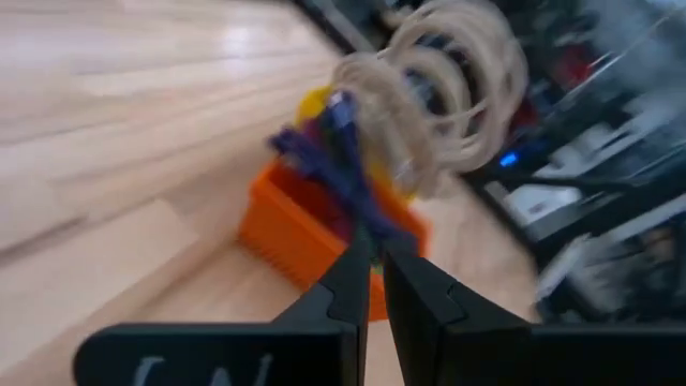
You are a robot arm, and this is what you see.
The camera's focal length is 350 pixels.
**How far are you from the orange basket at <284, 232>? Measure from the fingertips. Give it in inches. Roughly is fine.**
6

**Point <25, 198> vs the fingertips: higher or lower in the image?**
higher

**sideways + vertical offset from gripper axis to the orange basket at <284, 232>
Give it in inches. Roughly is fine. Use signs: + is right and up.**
(-2, -2)

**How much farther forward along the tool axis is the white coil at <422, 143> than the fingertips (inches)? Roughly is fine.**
8

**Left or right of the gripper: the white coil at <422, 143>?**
right

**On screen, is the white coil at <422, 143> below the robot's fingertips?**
no

